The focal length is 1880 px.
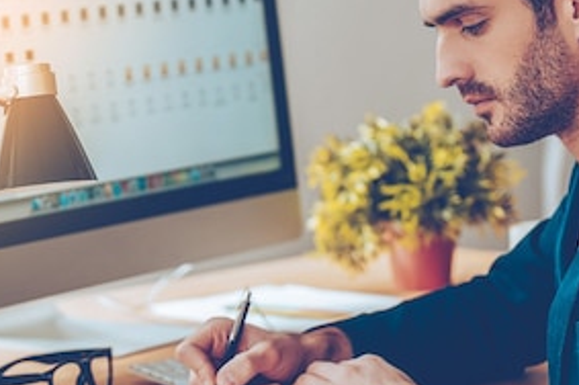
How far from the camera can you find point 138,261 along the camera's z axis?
207 cm

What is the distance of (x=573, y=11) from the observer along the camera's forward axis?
5.34 ft

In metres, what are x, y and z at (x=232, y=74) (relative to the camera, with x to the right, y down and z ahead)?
(-0.07, -0.13, 2.15)

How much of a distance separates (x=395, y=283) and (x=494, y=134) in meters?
0.62

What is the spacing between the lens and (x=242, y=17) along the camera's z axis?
2.16 m

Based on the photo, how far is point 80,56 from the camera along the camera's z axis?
2.01 m

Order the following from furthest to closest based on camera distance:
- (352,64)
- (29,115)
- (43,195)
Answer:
(352,64) > (43,195) > (29,115)

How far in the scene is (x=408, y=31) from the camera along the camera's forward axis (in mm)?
2892

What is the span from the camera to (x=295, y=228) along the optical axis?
7.38ft

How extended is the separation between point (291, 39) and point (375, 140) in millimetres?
523

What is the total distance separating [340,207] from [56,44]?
0.44m

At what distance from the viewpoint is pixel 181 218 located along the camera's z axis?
2.10 m

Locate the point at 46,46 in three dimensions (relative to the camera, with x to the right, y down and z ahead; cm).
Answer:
(-26, -15, 198)

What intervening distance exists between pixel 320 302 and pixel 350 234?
95 millimetres

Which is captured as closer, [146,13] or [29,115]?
[29,115]

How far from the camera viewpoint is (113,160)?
2.04 meters

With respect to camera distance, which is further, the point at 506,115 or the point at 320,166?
the point at 320,166

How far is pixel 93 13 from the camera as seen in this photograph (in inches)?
79.4

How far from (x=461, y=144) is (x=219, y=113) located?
32cm

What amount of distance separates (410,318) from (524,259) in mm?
148

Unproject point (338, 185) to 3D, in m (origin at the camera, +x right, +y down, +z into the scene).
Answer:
(0.06, -0.01, 2.26)

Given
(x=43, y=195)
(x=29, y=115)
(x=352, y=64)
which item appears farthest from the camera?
(x=352, y=64)
